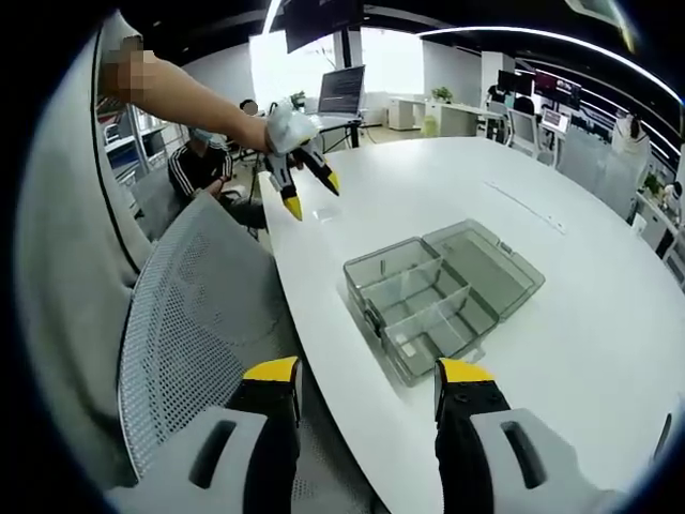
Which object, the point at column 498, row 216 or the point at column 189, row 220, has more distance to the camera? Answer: point at column 498, row 216
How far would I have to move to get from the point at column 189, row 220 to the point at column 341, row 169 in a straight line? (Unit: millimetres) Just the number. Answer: 501
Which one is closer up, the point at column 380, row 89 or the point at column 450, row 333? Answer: point at column 450, row 333
